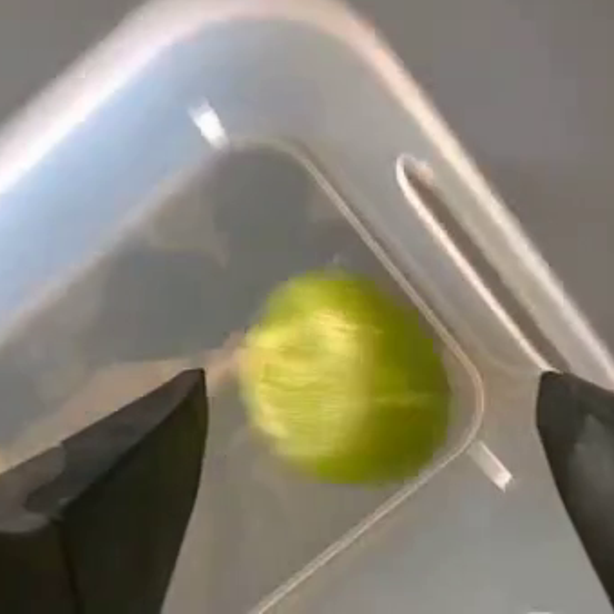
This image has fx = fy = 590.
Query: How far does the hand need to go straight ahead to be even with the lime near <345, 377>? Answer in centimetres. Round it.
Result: 3 cm
